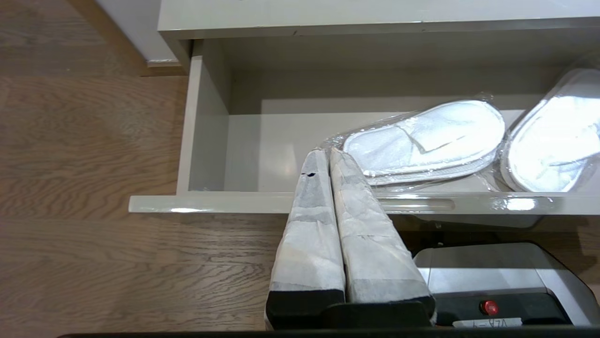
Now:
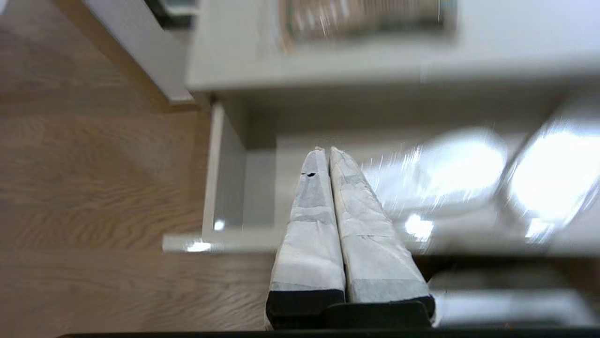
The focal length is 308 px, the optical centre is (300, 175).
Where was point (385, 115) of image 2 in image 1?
[379, 79]
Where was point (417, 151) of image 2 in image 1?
[413, 118]
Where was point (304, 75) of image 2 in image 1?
[294, 22]
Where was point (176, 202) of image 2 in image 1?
[155, 172]
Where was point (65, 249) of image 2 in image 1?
[36, 219]
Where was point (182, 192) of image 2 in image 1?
[162, 161]
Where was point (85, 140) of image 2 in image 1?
[55, 104]
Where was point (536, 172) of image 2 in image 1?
[534, 143]
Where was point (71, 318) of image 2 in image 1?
[44, 290]
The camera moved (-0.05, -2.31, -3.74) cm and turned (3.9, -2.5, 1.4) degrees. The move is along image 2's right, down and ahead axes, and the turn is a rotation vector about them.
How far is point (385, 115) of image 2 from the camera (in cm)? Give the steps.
Same point in image 1: (379, 79)
Lens distortion: small
Corrected for the turn = (379, 79) rotated by (-3.9, 2.5, -1.4) degrees = (390, 99)
Disparity in y = 99 - 115 = -16 px
Pixels from centre = 99 - 175 = -76 px
Depth = (focal length * move down - pixels from centre * move ahead) / disparity = (308 * (-2.31) - (-76) * (-3.74)) / (-16) = (-711.48 - 284.24) / (-16) = -995.72 / (-16) = 62.2 cm
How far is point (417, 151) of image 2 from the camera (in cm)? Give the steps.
Same point in image 1: (413, 118)
Lens distortion: small
Corrected for the turn = (413, 118) rotated by (-3.9, 2.5, -1.4) degrees = (426, 136)
Disparity in y = 136 - 151 = -15 px
Pixels from centre = 136 - 175 = -39 px
Depth = (focal length * move down - pixels from centre * move ahead) / disparity = (308 * (-2.31) - (-39) * (-3.74)) / (-15) = (-711.48 - 145.86) / (-15) = -857.34 / (-15) = 57.2 cm
